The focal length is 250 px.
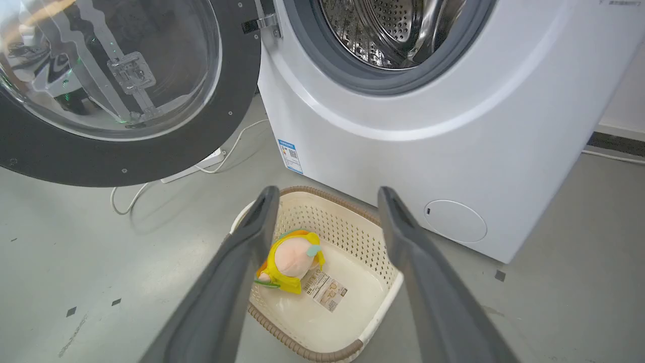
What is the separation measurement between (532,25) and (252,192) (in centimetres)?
71.8

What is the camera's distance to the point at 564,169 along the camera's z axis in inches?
11.73

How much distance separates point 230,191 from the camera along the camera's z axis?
2.642 feet

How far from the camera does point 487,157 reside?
1.163 feet

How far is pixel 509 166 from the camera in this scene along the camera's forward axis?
34.0 cm

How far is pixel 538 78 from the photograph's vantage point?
0.860 ft

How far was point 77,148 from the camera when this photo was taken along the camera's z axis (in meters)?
0.373

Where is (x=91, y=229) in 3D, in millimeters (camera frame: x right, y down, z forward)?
(-759, 168, 792)

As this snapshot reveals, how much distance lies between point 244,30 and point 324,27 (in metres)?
0.149

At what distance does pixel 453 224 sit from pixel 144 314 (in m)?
0.691

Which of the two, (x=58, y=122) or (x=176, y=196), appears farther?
(x=176, y=196)

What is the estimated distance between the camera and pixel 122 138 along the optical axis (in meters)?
0.400

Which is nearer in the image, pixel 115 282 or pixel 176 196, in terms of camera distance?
pixel 115 282

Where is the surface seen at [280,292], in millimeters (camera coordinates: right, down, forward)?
(-82, 231, 502)

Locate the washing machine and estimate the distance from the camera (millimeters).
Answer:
[383, 152], 477 millimeters

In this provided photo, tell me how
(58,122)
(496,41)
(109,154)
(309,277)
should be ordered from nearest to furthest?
1. (496,41)
2. (58,122)
3. (109,154)
4. (309,277)

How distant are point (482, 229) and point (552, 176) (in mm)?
157

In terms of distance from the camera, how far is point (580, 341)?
1.213 feet
